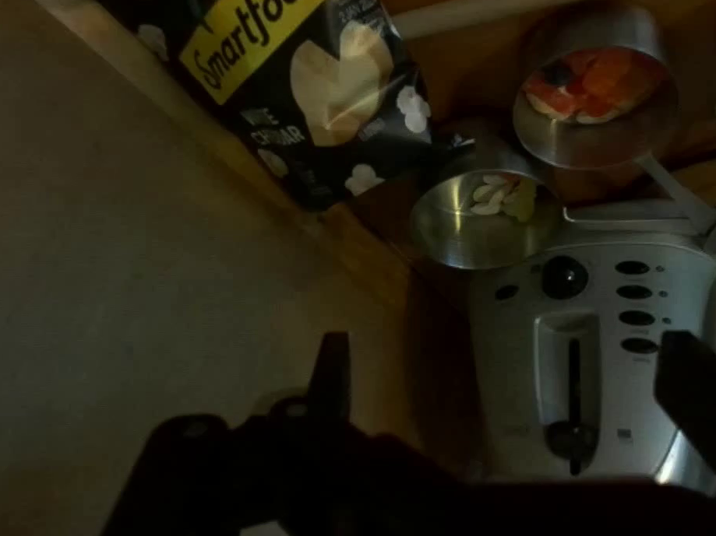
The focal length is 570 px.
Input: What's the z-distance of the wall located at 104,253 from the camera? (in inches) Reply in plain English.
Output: Relative to the camera, the wall located at 104,253 sits at a depth of 9.9 inches.
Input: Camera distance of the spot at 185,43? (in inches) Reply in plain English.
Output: The distance between the lens and the spot at 185,43 is 10.1 inches.
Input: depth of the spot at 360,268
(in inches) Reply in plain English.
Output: The camera sees the spot at 360,268 at a depth of 15.1 inches.
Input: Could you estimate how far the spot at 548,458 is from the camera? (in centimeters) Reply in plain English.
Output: The estimated depth of the spot at 548,458 from the camera is 27.5 centimeters.
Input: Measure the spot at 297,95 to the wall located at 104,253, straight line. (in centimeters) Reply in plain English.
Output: The direct distance between the spot at 297,95 and the wall located at 104,253 works out to 10.6 centimeters.
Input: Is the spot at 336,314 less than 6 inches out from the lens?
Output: No
